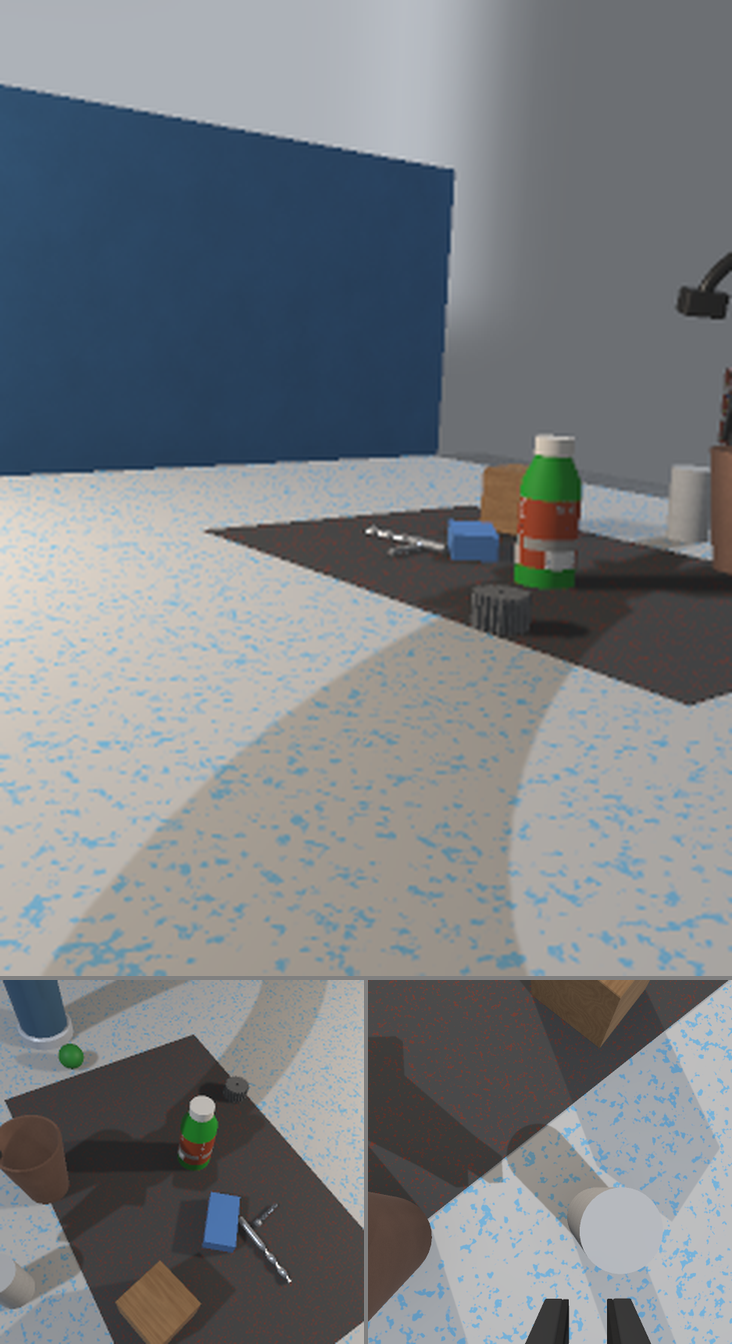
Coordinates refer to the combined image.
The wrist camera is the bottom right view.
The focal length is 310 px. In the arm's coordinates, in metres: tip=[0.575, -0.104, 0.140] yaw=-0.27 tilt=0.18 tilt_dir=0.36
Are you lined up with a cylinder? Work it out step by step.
Cylinder: pixel (616, 1228)
Spot straight below the gripper: (566, 1259)
Gap right in the picture: about 0.018 m
Gap up in the picture: about 0.030 m
Picture right, in the arm's axes = (cos(yaw), sin(yaw)) = (cos(-0.27), sin(-0.27)) = (0.964, -0.267)
Picture up, in the arm's axes = (-sin(yaw), cos(yaw)) = (0.267, 0.964)
Move = gap right * picture right + gap up * picture up = 0.018 * (0.964, -0.267) + 0.030 * (0.267, 0.964) = (0.025, 0.024) m
New position = tip + move = (0.575, -0.104) + (0.025, 0.024) = (0.600, -0.080) m
Length of the move = sqrt(0.025^2 + 0.024^2) = 0.035 m
Lined up (within 0.02 m)? 0.035 >= 0.02, so no
